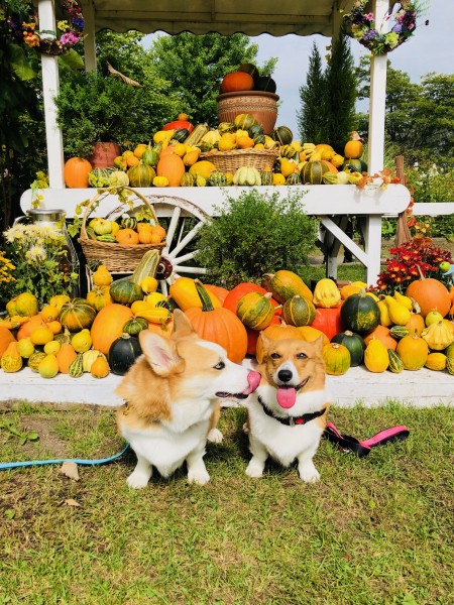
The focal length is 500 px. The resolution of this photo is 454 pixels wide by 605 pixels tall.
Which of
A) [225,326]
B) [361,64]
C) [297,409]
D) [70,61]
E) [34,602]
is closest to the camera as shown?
[34,602]

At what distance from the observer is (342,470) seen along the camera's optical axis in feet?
8.09

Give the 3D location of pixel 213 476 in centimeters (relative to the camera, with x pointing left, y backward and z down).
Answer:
(7, -243, 85)

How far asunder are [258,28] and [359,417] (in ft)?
20.9

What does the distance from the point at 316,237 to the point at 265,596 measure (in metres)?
3.05

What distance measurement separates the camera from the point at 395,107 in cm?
3628

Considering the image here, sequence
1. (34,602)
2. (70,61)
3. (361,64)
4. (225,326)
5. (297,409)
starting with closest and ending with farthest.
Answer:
(34,602), (297,409), (225,326), (70,61), (361,64)

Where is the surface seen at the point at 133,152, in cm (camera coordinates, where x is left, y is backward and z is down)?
(100, -537, -161)

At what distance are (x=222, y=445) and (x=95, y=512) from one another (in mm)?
808

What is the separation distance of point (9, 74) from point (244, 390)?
4.84m

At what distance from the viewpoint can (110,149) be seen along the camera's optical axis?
5102mm

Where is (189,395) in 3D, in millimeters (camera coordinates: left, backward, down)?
(150, -1983, 371)

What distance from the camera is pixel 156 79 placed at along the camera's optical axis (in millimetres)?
23734

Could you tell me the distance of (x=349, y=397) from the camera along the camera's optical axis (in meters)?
3.23

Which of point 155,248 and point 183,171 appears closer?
point 155,248

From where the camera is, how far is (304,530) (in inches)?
80.9

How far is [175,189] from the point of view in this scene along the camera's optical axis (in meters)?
4.68

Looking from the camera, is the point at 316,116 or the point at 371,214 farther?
the point at 316,116

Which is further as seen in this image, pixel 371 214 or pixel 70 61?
pixel 70 61

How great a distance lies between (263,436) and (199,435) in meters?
0.31

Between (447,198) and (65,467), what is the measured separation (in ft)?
40.1

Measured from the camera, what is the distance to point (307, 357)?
222cm

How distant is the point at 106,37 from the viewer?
21.7 m
